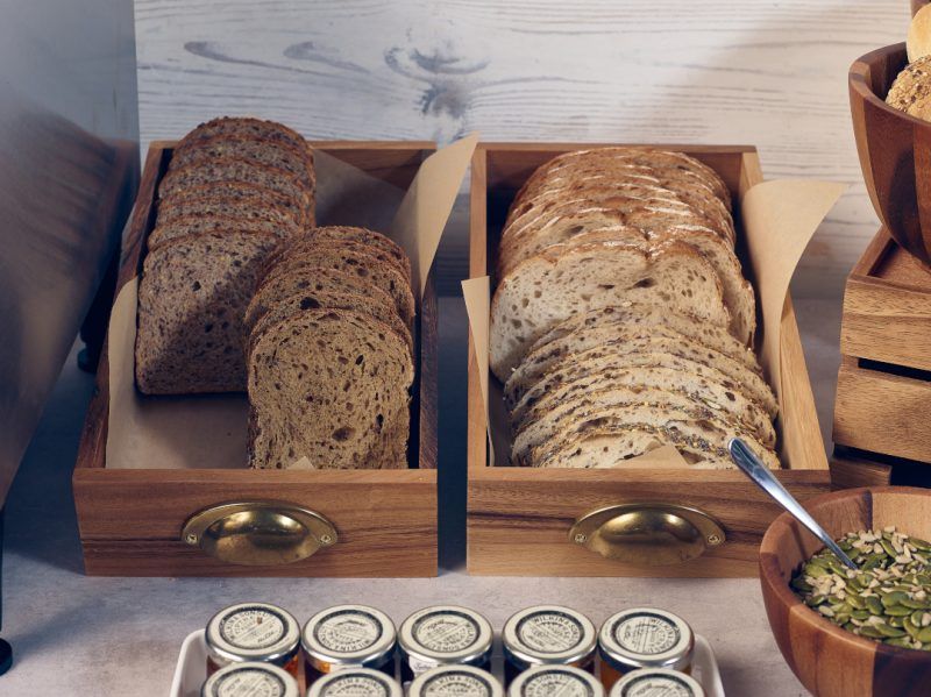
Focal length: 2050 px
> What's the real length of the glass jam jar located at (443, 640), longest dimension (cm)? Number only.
4.2
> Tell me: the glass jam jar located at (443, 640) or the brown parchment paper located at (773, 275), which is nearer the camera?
glass jam jar
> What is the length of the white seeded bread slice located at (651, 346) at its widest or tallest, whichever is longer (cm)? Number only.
12.6
